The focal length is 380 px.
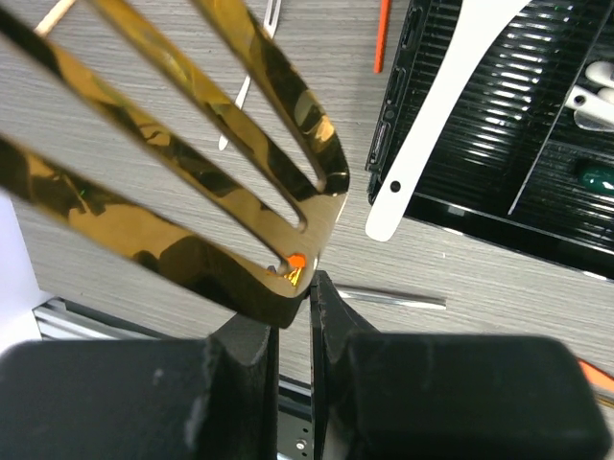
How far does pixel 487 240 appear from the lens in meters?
0.20

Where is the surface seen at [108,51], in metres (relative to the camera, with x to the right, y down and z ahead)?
(-0.161, -0.147, 0.302)

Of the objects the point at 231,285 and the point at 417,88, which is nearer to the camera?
the point at 231,285

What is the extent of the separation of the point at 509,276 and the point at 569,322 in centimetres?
5.1

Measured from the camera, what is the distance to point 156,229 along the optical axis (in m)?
0.07

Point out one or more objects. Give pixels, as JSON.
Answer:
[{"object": "gold fork", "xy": [192, 144]}]

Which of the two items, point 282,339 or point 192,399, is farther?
point 282,339

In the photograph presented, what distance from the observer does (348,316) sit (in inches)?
3.79

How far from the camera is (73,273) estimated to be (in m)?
0.44

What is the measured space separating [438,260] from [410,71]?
0.14 m

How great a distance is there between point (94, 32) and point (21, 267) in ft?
1.11

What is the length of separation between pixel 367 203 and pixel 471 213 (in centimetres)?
8.3

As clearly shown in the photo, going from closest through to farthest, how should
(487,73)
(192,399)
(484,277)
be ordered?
(192,399)
(487,73)
(484,277)

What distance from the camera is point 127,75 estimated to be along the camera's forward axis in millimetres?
305

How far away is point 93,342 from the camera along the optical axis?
3.5 centimetres

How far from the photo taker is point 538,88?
0.20 m

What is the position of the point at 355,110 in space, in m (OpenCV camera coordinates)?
(0.032, -0.082, 0.252)

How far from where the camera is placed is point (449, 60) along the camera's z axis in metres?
0.18
